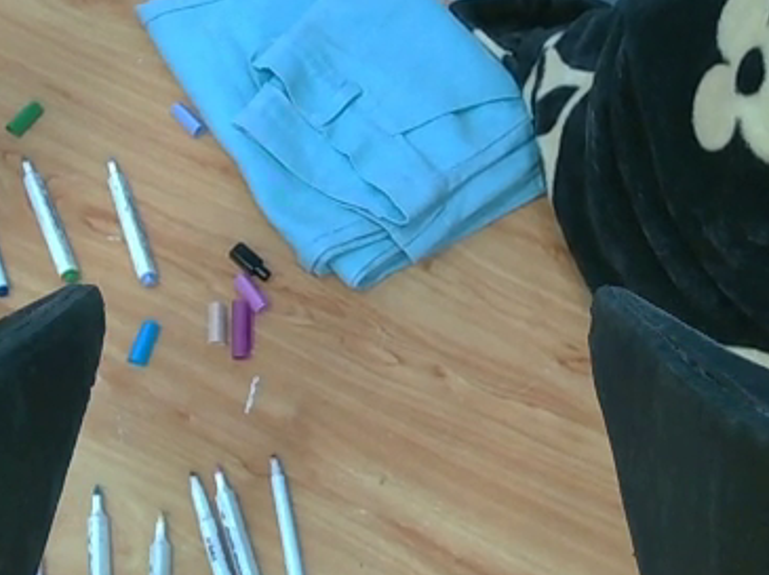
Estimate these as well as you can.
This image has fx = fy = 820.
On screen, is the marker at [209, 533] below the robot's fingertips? Yes.
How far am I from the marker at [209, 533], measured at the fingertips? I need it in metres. The gap is 0.431 metres.
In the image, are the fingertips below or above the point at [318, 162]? In the image, the fingertips are below the point at [318, 162].
